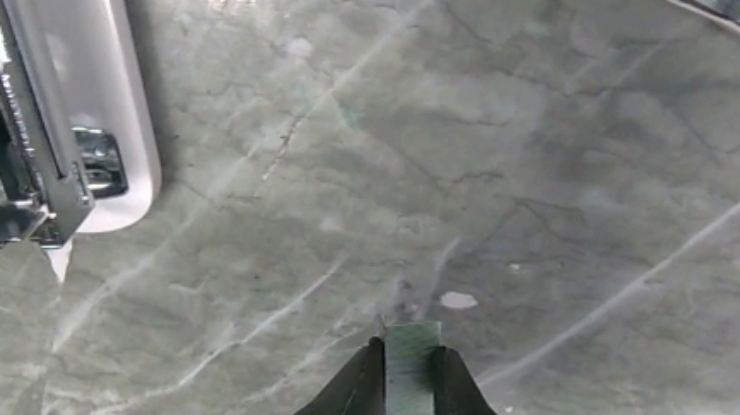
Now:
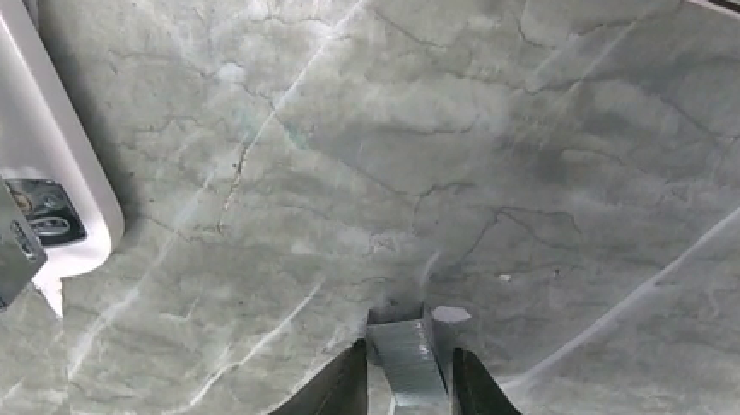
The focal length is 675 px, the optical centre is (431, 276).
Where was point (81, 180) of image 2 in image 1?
[137, 132]
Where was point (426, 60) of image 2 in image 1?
[481, 56]
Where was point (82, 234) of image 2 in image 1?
[124, 189]
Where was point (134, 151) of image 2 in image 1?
[185, 113]
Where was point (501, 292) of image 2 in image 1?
[509, 281]
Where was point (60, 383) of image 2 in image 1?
[41, 355]
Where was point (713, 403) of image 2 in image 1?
[677, 400]
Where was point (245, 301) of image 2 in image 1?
[261, 276]
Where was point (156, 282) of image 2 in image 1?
[174, 251]
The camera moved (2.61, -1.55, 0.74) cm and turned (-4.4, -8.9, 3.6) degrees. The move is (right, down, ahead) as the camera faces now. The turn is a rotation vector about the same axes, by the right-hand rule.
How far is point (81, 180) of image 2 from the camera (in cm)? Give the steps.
Same point in image 1: (137, 132)
Lens distortion: small
With the camera's turn undone = (137, 132) rotated by (4.4, 8.9, -3.6) degrees = (241, 101)
Shift in x = 241 − 81 = 160 px
Pixels from centre = 241 − 431 = -190 px
Depth = (focal length × move right − pixels from centre × move ahead) / shift = (675 × 2.61 − (-190) × 0.74) / 160 = (1761.75 − (-140.6)) / 160 = 1902.35 / 160 = 11.9 cm
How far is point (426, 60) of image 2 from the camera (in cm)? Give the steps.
Same point in image 1: (481, 56)
Lens distortion: small
With the camera's turn undone = (481, 56) rotated by (4.4, 8.9, -3.6) degrees = (575, -15)
Shift in x = 575 − 426 = 149 px
Pixels from centre = 575 − 431 = 144 px
Depth = (focal length × move right − pixels from centre × move ahead) / shift = (675 × 2.61 − 144 × 0.74) / 149 = (1761.75 − 106.56) / 149 = 1655.19 / 149 = 11.1 cm
